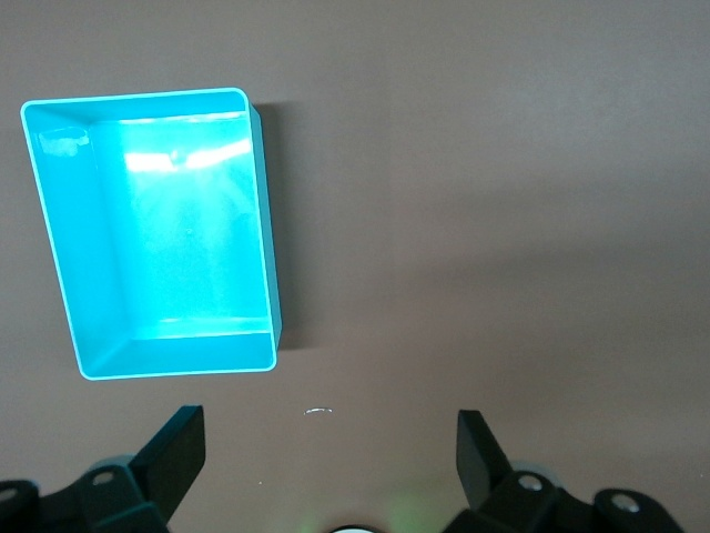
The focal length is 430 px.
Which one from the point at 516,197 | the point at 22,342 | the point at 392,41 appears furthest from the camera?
the point at 22,342

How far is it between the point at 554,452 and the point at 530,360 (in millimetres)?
166

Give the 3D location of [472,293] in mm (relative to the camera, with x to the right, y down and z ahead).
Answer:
(160, 32, 606)

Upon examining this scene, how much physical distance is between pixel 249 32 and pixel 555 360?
0.610 metres

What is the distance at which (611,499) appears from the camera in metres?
0.098

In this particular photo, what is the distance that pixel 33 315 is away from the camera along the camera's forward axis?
60.5 centimetres

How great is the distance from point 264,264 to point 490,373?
0.371 meters

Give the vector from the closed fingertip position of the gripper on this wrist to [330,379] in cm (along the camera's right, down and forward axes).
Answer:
(-3.2, 9.7, 47.0)

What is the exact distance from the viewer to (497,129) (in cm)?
55.4

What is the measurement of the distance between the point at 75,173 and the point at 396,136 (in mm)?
400

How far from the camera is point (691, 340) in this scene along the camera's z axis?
62.7cm

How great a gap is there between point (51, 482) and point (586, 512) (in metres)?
0.827

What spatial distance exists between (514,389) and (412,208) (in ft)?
1.028

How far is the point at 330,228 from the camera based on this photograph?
582 mm

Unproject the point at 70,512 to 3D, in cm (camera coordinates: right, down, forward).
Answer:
(-6.6, 5.5, 9.8)

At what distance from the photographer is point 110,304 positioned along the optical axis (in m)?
0.575

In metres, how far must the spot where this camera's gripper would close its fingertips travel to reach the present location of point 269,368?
0.369

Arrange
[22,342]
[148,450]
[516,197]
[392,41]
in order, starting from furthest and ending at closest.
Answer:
[22,342] > [516,197] > [392,41] > [148,450]

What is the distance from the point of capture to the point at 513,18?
524mm

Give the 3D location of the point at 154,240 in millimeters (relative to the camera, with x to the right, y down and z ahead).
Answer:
(-277, -42, 582)

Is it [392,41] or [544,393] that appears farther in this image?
[544,393]

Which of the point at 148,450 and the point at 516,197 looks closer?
the point at 148,450

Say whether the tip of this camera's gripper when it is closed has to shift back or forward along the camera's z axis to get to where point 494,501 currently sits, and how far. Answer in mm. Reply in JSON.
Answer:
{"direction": "back", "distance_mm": 65}

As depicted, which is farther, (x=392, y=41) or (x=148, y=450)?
(x=392, y=41)

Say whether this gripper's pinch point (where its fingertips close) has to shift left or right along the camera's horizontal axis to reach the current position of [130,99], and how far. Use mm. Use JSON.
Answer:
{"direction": "left", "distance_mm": 230}

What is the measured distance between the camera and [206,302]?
604mm

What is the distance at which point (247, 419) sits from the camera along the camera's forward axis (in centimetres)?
64.8
